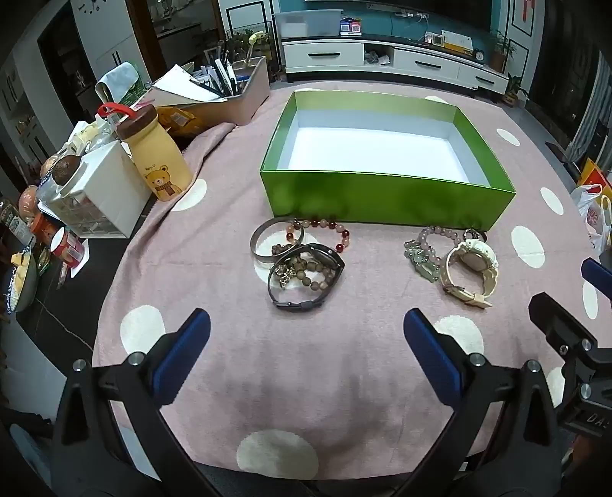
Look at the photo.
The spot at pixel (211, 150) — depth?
Approximately 0.371 meters.
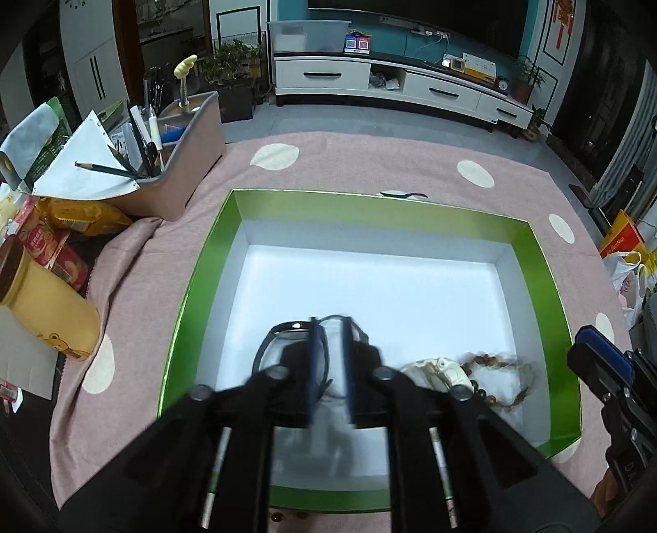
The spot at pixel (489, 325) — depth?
Approximately 0.205 meters.
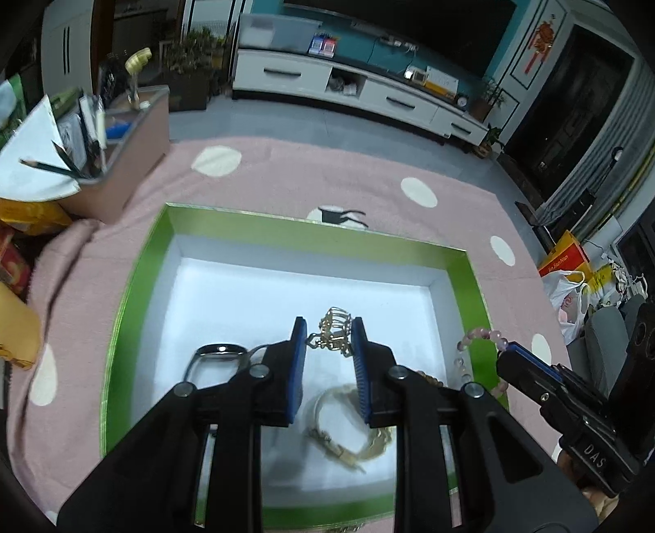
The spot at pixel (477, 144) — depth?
Approximately 1.806 meters.
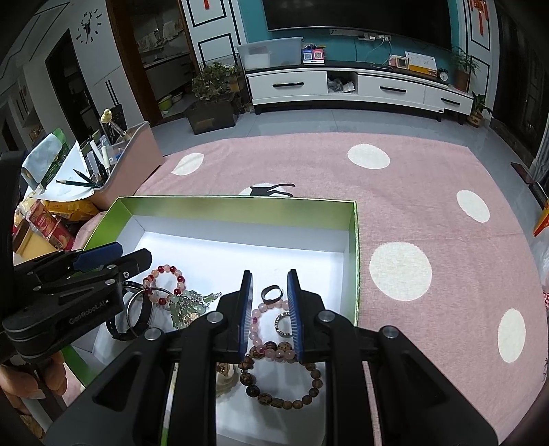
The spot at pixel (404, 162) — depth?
Approximately 0.290 meters.
